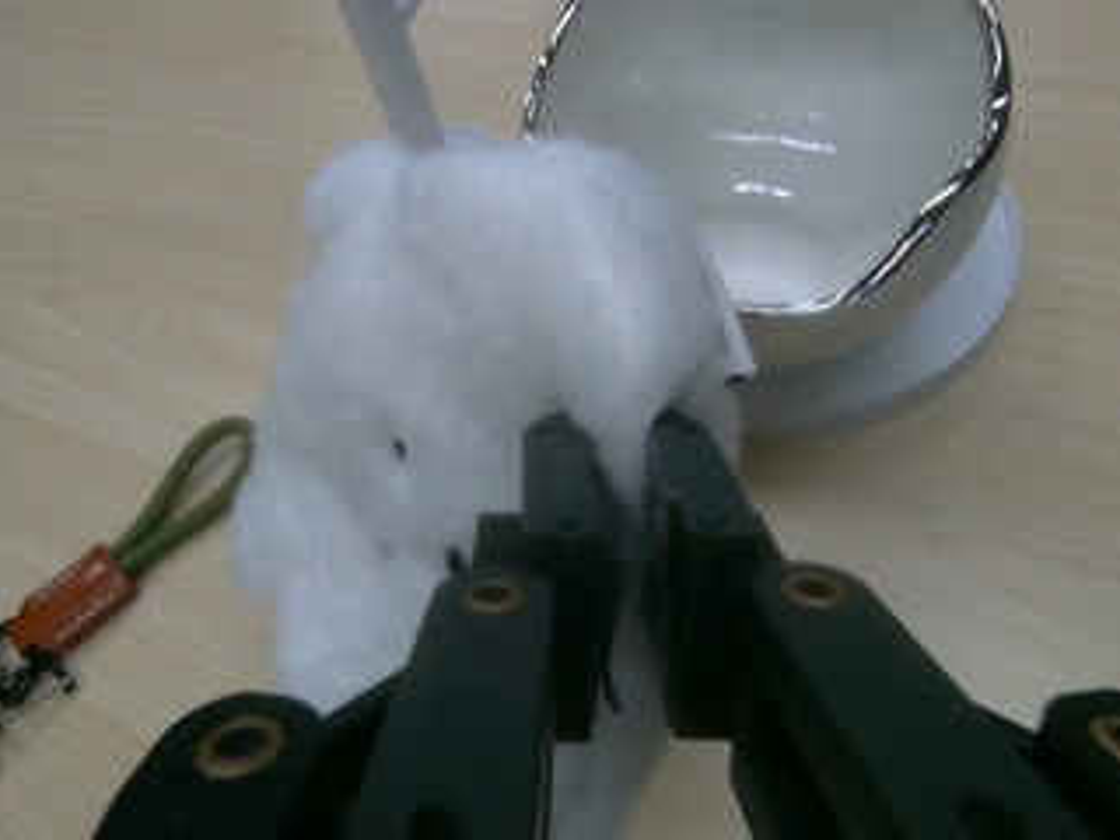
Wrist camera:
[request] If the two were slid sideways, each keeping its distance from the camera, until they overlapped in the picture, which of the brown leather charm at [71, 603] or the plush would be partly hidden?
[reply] the brown leather charm
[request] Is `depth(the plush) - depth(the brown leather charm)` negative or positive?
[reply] negative
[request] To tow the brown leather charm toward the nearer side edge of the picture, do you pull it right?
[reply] no
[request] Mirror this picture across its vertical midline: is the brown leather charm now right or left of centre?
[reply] right
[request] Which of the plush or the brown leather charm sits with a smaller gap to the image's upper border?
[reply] the plush
